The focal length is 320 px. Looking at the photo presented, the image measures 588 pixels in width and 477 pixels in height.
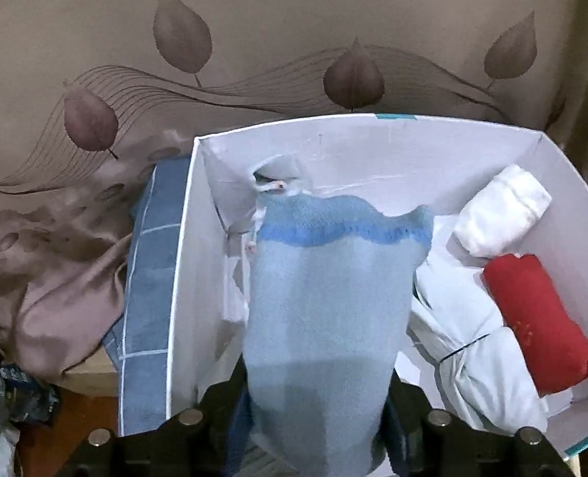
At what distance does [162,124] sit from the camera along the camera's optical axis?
32.2 centimetres

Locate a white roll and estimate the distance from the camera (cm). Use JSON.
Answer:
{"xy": [504, 210], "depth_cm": 21.7}

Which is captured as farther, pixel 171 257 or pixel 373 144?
pixel 171 257

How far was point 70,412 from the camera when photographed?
0.574 metres

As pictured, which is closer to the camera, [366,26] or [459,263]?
[366,26]

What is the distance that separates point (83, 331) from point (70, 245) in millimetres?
146

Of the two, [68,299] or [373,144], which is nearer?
[373,144]

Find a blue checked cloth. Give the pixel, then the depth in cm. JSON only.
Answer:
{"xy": [147, 277], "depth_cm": 26.4}

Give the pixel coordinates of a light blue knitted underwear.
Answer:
[328, 318]

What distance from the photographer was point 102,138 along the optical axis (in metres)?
0.307

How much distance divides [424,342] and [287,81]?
0.813ft

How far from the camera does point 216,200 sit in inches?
9.59

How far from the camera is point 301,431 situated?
84 mm

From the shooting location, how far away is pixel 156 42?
219 mm

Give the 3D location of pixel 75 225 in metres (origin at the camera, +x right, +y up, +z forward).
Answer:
(-0.318, 0.027, 0.382)

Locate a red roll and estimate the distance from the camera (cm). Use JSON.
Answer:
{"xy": [540, 324], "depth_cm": 17.4}

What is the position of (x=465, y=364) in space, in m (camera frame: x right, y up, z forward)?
(0.108, -0.077, 0.166)

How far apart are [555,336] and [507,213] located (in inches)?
4.16

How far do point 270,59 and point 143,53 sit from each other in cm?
11.6

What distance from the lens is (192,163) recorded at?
0.591ft

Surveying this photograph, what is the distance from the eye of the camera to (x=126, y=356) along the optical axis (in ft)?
0.727
